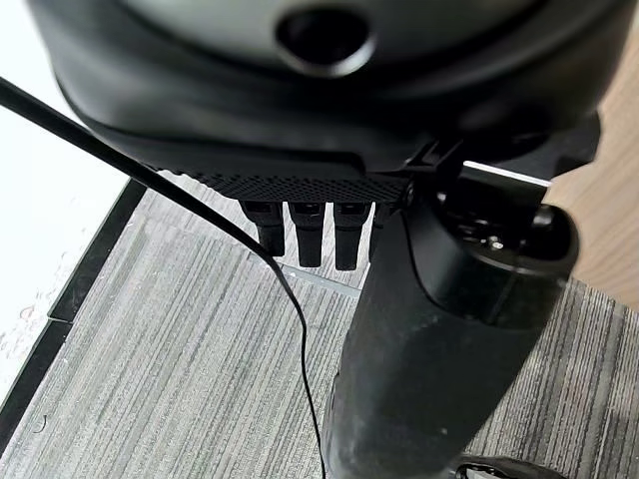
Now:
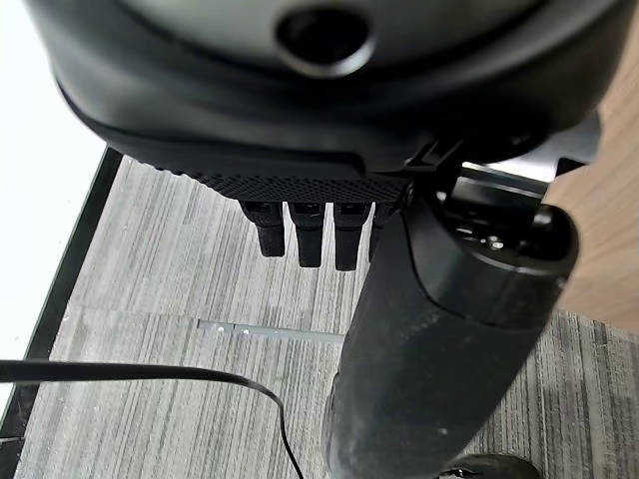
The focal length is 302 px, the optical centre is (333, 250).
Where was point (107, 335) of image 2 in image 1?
[163, 248]
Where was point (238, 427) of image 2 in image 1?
[266, 362]
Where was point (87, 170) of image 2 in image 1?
hidden
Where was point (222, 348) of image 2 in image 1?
[266, 284]
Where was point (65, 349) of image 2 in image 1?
[124, 252]
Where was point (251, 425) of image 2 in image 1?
[278, 364]
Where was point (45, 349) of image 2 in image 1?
[107, 248]
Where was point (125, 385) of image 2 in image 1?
[170, 297]
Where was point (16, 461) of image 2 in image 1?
[61, 342]
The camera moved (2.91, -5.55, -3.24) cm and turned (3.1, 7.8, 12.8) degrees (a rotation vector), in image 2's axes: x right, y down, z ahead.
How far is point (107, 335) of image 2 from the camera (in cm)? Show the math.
In image 1: (163, 248)
Lens distortion: small
Corrected for the turn = (163, 248) rotated by (-3.1, -7.8, -12.8) degrees = (110, 311)
Disparity in y = 311 - 335 = -24 px
Pixels from centre = 311 - 250 = 61 px
Depth = (focal length * move down - pixels from centre * move ahead) / disparity = (302 * (-5.55) - 61 * (-3.24)) / (-24) = (-1676.1 - (-197.64)) / (-24) = -1478.46 / (-24) = 61.6 cm
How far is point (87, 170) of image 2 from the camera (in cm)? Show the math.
In image 1: hidden, so can't triangulate
Depth ~ 72.1 cm
